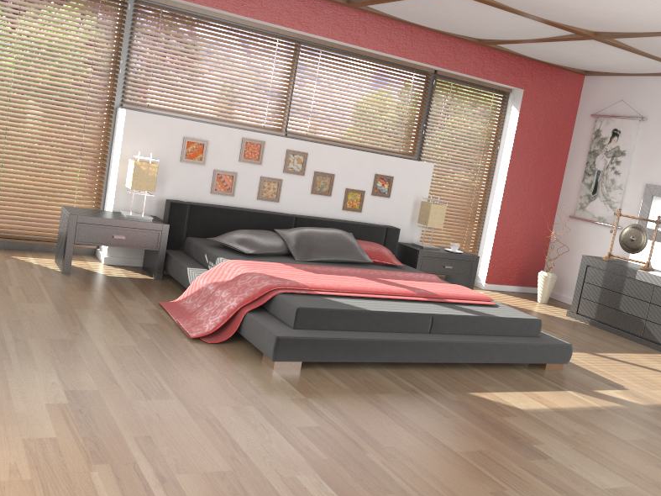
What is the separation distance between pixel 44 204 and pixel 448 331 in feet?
10.8

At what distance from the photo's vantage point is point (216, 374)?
371cm

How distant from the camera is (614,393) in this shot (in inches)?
180

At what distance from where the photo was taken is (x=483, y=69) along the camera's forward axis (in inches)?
285

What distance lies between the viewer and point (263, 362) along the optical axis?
159 inches

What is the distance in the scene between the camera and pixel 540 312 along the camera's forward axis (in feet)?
23.0

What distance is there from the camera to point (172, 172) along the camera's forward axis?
5.96 meters

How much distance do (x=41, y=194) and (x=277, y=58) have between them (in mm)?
2239

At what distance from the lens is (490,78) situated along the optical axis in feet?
24.0

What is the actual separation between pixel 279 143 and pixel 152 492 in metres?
4.21

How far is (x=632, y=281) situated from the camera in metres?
6.45

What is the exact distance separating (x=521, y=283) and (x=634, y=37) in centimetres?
331

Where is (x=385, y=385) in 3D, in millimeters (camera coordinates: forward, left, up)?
(3984, -293, -736)

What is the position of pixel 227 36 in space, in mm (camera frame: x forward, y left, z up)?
(6232, 856, 1755)

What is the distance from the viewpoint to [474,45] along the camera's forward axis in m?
7.14

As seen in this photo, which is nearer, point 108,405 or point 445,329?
point 108,405

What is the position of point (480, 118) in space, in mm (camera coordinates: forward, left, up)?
(7556, -1537, 1326)

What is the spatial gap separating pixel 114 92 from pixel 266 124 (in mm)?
1290

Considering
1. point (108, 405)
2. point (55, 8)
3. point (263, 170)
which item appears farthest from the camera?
point (263, 170)

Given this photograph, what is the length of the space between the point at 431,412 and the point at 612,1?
2663 millimetres

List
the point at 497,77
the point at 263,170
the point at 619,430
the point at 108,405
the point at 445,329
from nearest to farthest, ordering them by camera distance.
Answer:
the point at 108,405, the point at 619,430, the point at 445,329, the point at 263,170, the point at 497,77

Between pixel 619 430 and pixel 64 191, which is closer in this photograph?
pixel 619 430

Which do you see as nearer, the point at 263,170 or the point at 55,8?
the point at 55,8
